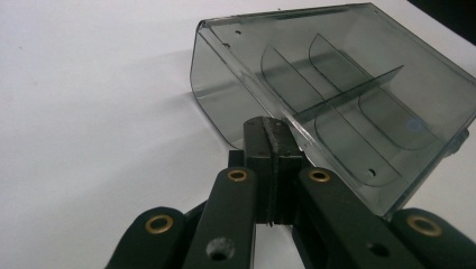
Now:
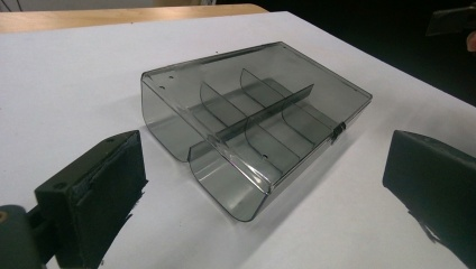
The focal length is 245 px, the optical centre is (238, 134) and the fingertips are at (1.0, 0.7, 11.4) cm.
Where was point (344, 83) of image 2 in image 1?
[453, 71]
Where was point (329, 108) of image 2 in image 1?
[413, 99]
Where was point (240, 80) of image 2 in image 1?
[310, 47]
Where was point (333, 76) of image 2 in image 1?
[440, 60]
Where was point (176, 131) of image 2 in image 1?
[233, 105]
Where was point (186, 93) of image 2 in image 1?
[253, 56]
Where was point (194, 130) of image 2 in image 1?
[260, 105]
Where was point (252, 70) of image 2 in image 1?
[325, 36]
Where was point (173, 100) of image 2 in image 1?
[238, 63]
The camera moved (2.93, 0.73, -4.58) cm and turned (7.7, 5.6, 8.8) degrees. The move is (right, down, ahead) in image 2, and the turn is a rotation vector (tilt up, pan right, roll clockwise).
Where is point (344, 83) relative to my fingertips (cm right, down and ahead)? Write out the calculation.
Match in image 1: (453, 71)
Lens distortion: small
Without the rotation = (453, 71) rotated by (-7.7, -5.6, -8.8) degrees = (400, 81)
Parallax in x = 400 − 344 = 56 px
Pixels from centre = 400 − 238 = 162 px
Depth = (focal length × move right − pixels from centre × move ahead) ÷ parallax = (245 × 2.93 − 162 × (-4.58)) ÷ 56 = (717.85 − (-741.96)) ÷ 56 = 1459.81 ÷ 56 = 26.1 cm
Right of the camera = (x − centre x) × depth ÷ focal length = (344 − 238) × 26.1 ÷ 245 = 11.3 cm
Down from the camera = (y − centre y) × depth ÷ focal length = (83 − 134) × 26.1 ÷ 245 = -5.4 cm
From the fingertips = (right, down, depth) − fingertips = (11.3, -5.4, 26.1) − (1.0, 0.7, 11.4) = (10.3, -6.1, 14.7) cm
Between the fingers? no
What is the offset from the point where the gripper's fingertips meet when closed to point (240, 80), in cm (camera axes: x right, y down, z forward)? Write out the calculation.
Match in image 1: (310, 47)
Lens distortion: small
Without the rotation = (310, 47) rotated by (-7.7, -5.6, -8.8) degrees = (272, 76)
Parallax in x = 272 − 240 = 32 px
Pixels from centre = 272 − 238 = 34 px
Depth = (focal length × move right − pixels from centre × move ahead) ÷ parallax = (245 × 2.93 − 34 × (-4.58)) ÷ 32 = (717.85 − (-155.72)) ÷ 32 = 873.57 ÷ 32 = 27.3 cm
Right of the camera = (x − centre x) × depth ÷ focal length = (240 − 238) × 27.3 ÷ 245 = 0.2 cm
Down from the camera = (y − centre y) × depth ÷ focal length = (80 − 134) × 27.3 ÷ 245 = -6.0 cm
From the fingertips = (right, down, depth) − fingertips = (0.2, -6.0, 27.3) − (1.0, 0.7, 11.4) = (-0.8, -6.7, 15.9) cm
Between the fingers? no
